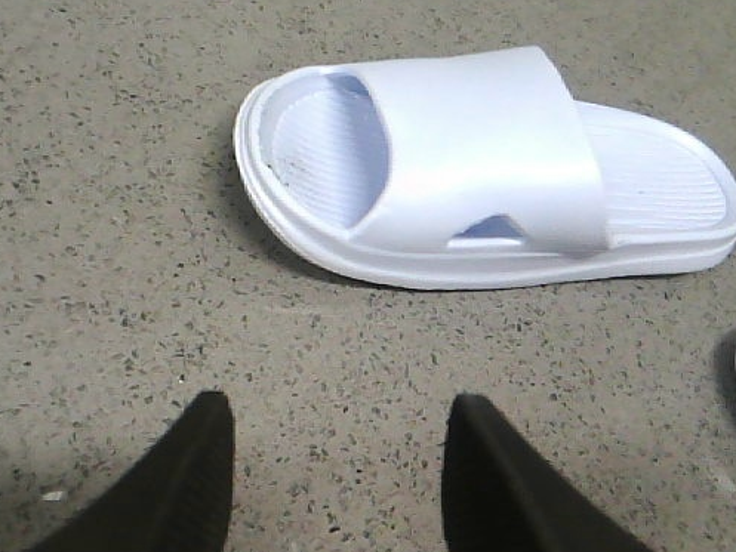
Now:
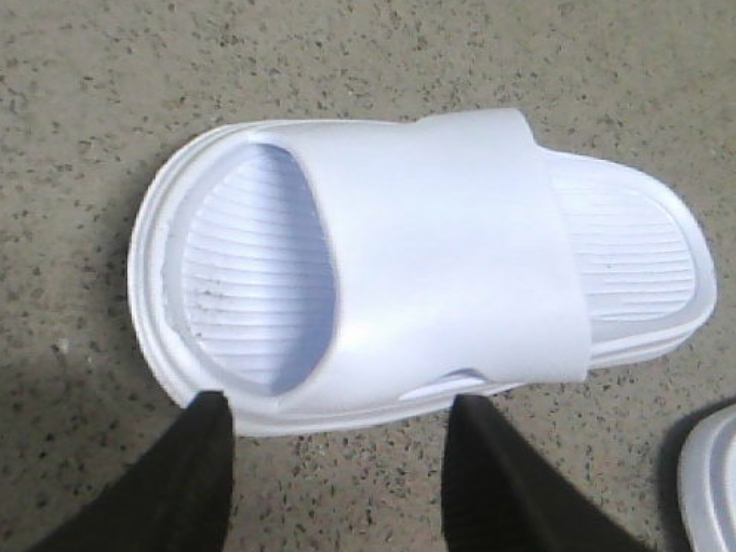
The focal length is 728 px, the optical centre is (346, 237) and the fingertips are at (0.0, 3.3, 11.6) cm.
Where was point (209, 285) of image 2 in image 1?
[293, 160]
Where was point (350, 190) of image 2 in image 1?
[400, 92]
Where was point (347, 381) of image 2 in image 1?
[401, 216]
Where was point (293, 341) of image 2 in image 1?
[359, 198]
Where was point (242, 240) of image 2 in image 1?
[317, 139]
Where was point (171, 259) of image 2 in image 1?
[264, 129]
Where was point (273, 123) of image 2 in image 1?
[338, 67]
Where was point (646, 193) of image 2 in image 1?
[672, 139]
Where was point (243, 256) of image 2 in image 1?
[319, 148]
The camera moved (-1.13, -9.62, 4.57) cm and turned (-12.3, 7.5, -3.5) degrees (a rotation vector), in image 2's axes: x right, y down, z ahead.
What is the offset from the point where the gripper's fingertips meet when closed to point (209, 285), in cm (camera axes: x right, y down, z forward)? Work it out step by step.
Same point in image 1: (293, 160)
Lens distortion: small
With the camera's turn undone = (293, 160) rotated by (12.3, -7.5, 3.5) degrees = (201, -14)
Shift in y = -14 − 285 = -299 px
Pixels from centre = -14 − 237 = -251 px
Depth = (focal length × move down − pixels from centre × move ahead) / shift = (728 × (-9.62) − (-251) × 4.57) / (-299) = (-7003.36 − (-1147.07)) / (-299) = -5856.29 / (-299) = 19.6 cm
Right of the camera = (x − centre x) × depth / focal length = (209 − 346) × 19.6 / 728 = -3.7 cm
Down from the camera = (y − centre y) × depth / focal length = (285 − 237) × 19.6 / 728 = 1.3 cm
From the fingertips = (right, down, depth) − fingertips = (-3.7, 1.3, 19.6) − (0.0, 3.3, 11.6) = (-3.7, -2.0, 8.0) cm
If I closed now, would that point be between the fingertips? no
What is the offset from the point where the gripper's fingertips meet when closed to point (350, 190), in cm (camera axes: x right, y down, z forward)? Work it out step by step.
Same point in image 1: (400, 92)
Lens distortion: small
With the camera's turn undone = (400, 92) rotated by (12.3, -7.5, 3.5) degrees = (319, -79)
Shift in y = -79 − 190 = -269 px
Pixels from centre = -79 − 237 = -316 px
Depth = (focal length × move down − pixels from centre × move ahead) / shift = (728 × (-9.62) − (-316) × 4.57) / (-269) = (-7003.36 − (-1444.12)) / (-269) = -5559.24 / (-269) = 20.7 cm
Right of the camera = (x − centre x) × depth / focal length = (350 − 346) × 20.7 / 728 = 0.1 cm
Down from the camera = (y − centre y) × depth / focal length = (190 − 237) × 20.7 / 728 = -1.3 cm
From the fingertips = (right, down, depth) − fingertips = (0.1, -1.3, 20.7) − (0.0, 3.3, 11.6) = (0.1, -4.6, 9.1) cm
If I closed now, would that point be between the fingertips? no
